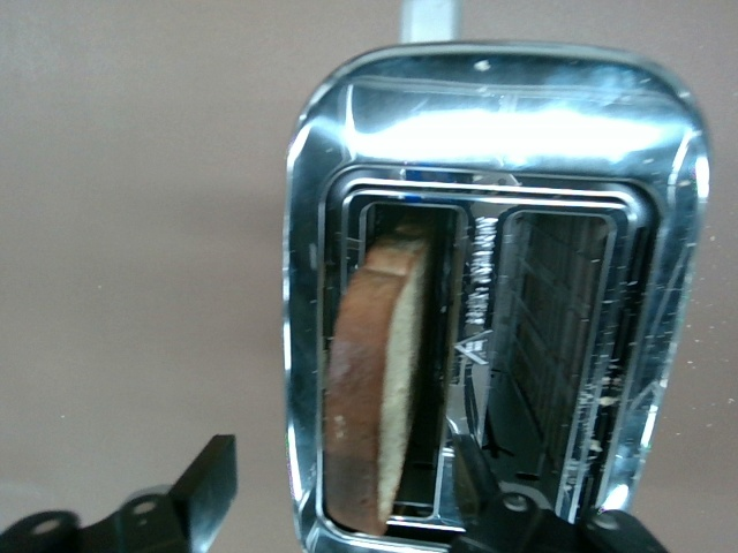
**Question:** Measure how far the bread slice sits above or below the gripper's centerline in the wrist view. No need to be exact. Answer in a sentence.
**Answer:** Looking through the wrist camera, the vertical separation between the gripper's forward line and the bread slice is 4 centimetres up.

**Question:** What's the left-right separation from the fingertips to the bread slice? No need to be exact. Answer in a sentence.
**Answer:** The horizontal offset in the image from the tool tip to the bread slice is 1 centimetre right.

